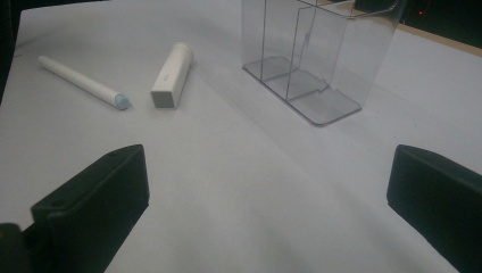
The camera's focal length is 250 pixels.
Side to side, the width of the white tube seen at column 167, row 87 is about two centimetres.
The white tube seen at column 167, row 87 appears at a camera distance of twenty-one centimetres.
